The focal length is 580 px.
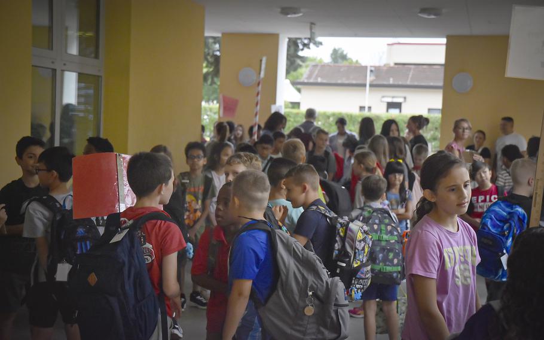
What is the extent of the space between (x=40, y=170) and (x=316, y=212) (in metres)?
1.91

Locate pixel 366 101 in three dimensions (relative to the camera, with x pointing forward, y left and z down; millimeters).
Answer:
(44750, -7301, -5308)

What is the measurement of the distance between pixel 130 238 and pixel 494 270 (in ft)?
8.84

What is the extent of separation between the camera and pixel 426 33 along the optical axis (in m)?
14.7

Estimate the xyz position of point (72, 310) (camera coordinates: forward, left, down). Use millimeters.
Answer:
(3883, 1345, 947)

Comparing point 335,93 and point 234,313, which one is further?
point 335,93

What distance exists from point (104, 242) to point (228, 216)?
850 mm

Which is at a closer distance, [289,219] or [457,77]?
[289,219]

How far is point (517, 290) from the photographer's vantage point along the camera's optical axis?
182 centimetres

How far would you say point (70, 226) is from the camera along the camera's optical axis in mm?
3627

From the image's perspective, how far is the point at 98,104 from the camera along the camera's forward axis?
8.53 m

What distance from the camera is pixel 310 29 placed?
14.1 meters

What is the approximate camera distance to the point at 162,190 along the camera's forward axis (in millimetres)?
3100

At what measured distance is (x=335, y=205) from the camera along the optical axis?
534cm

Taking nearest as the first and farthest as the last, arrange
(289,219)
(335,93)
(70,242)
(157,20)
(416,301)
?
(416,301) → (70,242) → (289,219) → (157,20) → (335,93)

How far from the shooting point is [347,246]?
3.90 metres

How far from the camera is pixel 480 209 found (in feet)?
19.3

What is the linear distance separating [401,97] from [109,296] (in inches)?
1815

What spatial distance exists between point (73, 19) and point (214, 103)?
1522 inches

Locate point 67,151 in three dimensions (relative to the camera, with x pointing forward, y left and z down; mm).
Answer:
(4129, 1461, -135)

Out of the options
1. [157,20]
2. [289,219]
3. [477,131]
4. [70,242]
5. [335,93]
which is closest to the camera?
[70,242]

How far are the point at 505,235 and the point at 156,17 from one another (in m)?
6.84

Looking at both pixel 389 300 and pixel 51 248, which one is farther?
pixel 389 300
